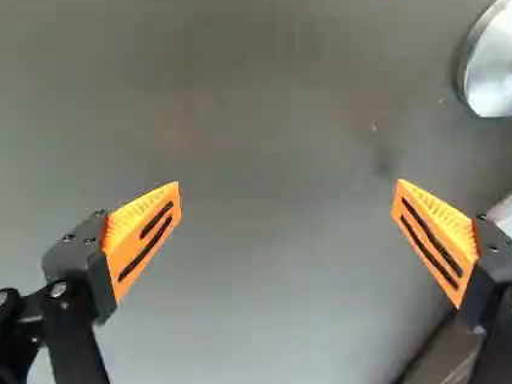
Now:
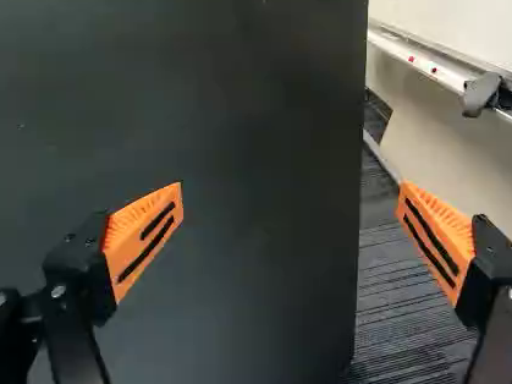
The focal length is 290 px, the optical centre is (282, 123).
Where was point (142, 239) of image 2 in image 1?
on the gripper
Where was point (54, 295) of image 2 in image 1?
on the gripper
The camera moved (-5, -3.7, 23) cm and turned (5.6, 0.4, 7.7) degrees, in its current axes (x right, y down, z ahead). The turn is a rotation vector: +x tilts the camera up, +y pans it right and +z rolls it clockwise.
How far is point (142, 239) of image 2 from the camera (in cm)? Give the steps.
Match in image 1: it moves with the camera, so can't triangulate
Depth ≈ 14.4 cm
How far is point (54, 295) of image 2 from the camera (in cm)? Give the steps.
Match in image 1: it moves with the camera, so can't triangulate
Depth ≈ 9.9 cm
